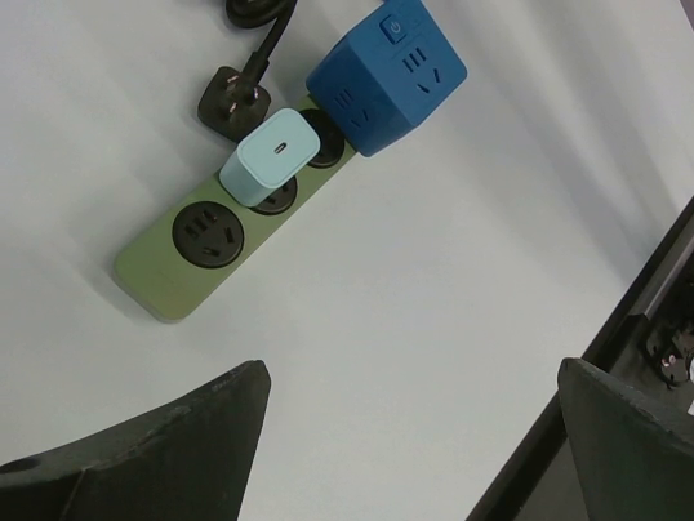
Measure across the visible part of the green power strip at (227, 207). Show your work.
True span ≈ 4.5 cm
Edge pixels: (204, 182), (261, 243)
Apparent span = √((261 − 204)² + (243 − 182)²) = 83 px
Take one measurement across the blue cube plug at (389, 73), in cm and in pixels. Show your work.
True span ≈ 8.0 cm
Edge pixels: (334, 120), (440, 31)
Apparent span = √((440 − 334)² + (120 − 31)²) = 138 px
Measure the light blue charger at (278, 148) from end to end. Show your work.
True span ≈ 5.9 cm
Edge pixels: (228, 192), (308, 123)
Apparent span = √((308 − 228)² + (192 − 123)²) = 106 px
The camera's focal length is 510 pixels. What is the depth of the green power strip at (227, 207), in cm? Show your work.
Distance = focal length × true span ÷ apparent span = 510 × 4.5 ÷ 83 = 27.7 cm
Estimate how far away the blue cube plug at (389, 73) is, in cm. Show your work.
Distance = focal length × true span ÷ apparent span = 510 × 8.0 ÷ 138 = 29.6 cm
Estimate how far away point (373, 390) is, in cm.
35.0
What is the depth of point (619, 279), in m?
0.498
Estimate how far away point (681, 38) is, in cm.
58.7
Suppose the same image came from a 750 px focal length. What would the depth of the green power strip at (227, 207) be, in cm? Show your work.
Distance = focal length × true span ÷ apparent span = 750 × 4.5 ÷ 83 = 40.7 cm
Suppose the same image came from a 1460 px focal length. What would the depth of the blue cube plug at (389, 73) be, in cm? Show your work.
Distance = focal length × true span ÷ apparent span = 1460 × 8.0 ÷ 138 = 84.6 cm
